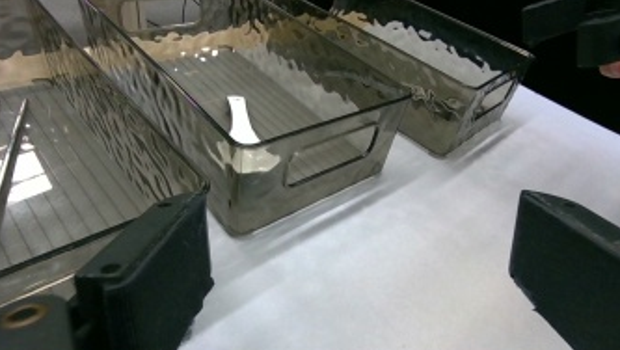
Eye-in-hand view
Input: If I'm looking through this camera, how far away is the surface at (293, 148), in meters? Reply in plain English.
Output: 0.242 m from the camera.
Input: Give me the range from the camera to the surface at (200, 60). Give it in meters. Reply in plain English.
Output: 0.442 m.
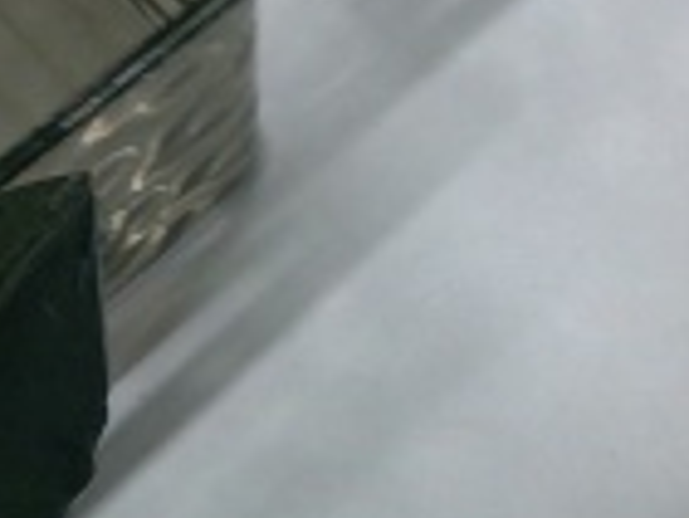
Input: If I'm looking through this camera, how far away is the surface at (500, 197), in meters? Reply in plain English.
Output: 0.190 m from the camera.
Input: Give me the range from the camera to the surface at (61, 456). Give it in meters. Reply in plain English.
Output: 0.089 m.
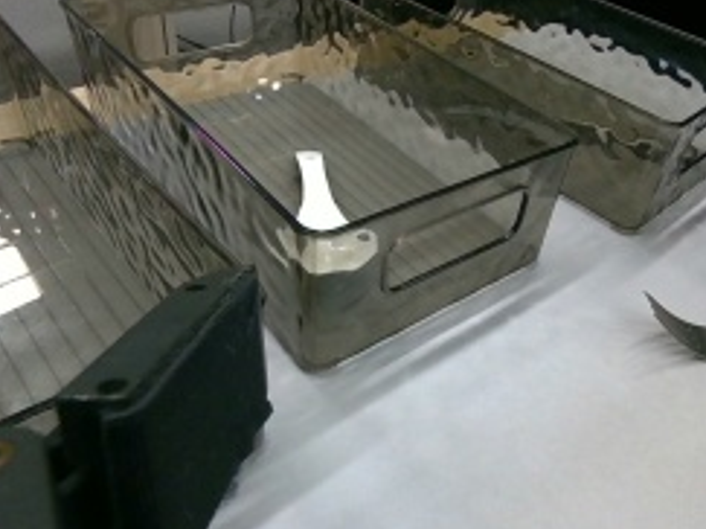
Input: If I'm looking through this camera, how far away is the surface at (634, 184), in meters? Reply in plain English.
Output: 0.345 m from the camera.
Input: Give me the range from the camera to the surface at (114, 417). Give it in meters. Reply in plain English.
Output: 0.067 m.
